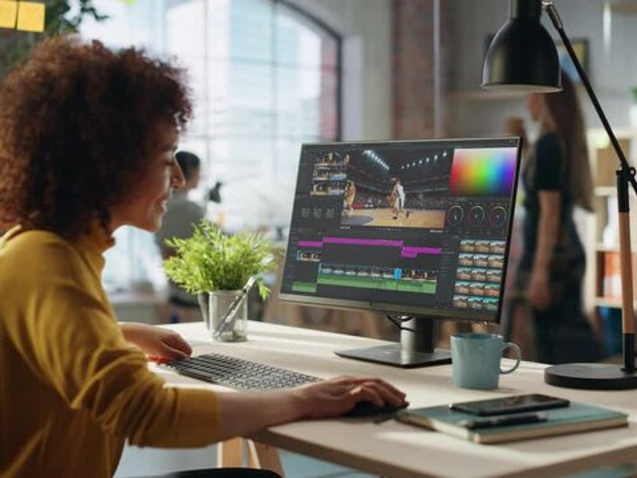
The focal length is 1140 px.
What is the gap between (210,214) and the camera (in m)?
4.09

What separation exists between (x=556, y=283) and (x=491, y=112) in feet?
2.15

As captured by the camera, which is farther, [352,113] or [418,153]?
[352,113]

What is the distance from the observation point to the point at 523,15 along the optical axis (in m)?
2.19

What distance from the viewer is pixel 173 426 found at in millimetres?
1579

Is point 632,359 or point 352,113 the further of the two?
point 352,113

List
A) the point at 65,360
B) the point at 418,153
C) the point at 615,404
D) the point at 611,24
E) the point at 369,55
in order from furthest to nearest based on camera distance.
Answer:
the point at 369,55
the point at 611,24
the point at 418,153
the point at 615,404
the point at 65,360

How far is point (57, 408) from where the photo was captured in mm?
1709

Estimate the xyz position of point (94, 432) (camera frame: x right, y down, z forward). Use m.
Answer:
(-0.35, 0.30, 1.77)

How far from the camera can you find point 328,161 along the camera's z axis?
2.52 m

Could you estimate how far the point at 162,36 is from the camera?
3980 millimetres

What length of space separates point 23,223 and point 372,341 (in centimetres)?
107

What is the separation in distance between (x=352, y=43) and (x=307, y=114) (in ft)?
1.04

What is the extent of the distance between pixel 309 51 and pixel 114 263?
1.07m

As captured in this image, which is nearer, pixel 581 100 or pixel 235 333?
pixel 235 333

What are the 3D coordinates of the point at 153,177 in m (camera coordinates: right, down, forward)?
(-0.26, -0.10, 1.80)

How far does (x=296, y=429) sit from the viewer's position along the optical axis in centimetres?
169

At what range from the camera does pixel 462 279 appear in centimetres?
218

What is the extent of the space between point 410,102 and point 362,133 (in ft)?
0.70

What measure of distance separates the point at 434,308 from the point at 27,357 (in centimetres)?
86

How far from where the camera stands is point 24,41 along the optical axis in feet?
12.3

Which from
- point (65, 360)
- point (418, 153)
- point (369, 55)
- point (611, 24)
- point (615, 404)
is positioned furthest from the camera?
point (369, 55)

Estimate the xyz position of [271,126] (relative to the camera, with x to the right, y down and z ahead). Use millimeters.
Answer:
(-173, -411, 4172)
